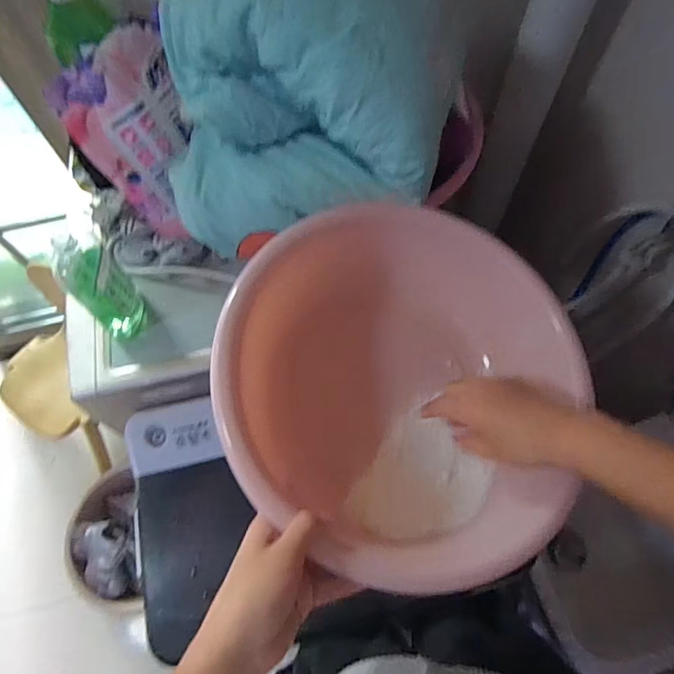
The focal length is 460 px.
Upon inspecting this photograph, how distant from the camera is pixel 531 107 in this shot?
100.2 cm

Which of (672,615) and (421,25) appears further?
(672,615)

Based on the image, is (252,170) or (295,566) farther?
(252,170)

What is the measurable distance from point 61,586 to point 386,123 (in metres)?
1.578

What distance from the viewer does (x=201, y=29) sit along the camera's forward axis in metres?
0.481

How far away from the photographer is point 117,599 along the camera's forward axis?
1186 mm

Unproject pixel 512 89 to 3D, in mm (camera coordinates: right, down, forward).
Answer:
(365, -515, 972)

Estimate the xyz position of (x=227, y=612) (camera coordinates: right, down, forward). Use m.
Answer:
(-0.069, 0.175, 0.293)

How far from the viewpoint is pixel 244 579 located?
0.307 m

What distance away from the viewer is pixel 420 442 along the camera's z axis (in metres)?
0.484

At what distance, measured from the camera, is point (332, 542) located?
1.171 feet

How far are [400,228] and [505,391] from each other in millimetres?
194

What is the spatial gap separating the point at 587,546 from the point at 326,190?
106.1 centimetres

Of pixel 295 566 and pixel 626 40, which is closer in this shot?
pixel 295 566

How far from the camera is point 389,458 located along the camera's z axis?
1.550 ft

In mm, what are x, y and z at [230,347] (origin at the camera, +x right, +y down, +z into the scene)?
(-88, 8, 384)

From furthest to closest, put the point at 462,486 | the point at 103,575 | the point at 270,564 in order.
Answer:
the point at 103,575, the point at 462,486, the point at 270,564

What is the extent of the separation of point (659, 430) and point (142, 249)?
1056 mm

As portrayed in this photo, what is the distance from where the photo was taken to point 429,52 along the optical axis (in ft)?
1.639

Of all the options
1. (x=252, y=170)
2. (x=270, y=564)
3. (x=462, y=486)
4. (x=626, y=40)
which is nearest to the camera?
(x=270, y=564)

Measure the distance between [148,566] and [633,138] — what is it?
120.5 cm

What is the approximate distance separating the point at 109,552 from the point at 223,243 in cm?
102.9

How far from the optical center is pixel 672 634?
2.561 ft
